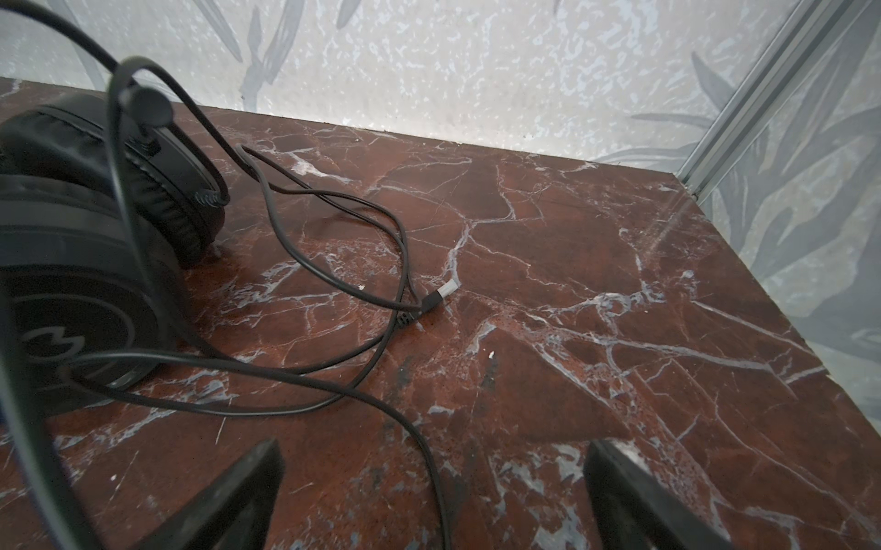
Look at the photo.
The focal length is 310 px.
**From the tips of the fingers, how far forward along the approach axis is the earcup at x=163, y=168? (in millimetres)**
Around 105 mm to go.

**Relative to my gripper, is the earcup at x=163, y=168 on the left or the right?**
Left!

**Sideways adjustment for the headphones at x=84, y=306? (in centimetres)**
13.6 cm to the left, approximately.

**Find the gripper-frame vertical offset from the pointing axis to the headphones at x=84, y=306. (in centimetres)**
It's 2.2 cm up in the gripper's frame.

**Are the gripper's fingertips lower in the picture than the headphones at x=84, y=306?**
Yes.

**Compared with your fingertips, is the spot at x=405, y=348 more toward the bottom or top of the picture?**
The spot at x=405, y=348 is closer to the top edge than the fingertips.

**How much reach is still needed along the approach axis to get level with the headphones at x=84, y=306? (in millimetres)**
45 mm forward.

